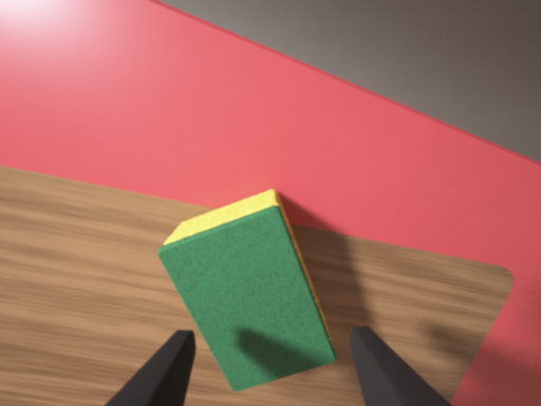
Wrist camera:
To be aimed dead at the spot at (375,136), I should move in my camera view up.
In the end effector frame, the vertical misalignment between the approach axis and the sponge located at (249,291) is 1 centimeter up.
Lining my fingers up with the spot at (375,136) takes a sideways move of 5 centimeters right.
Lining my fingers up with the spot at (165,171) takes a sideways move of 6 centimeters left.
Viewed through the wrist-mounted camera, the spot at (165,171) is displaced vertically from the gripper's boresight by 6 centimeters up.
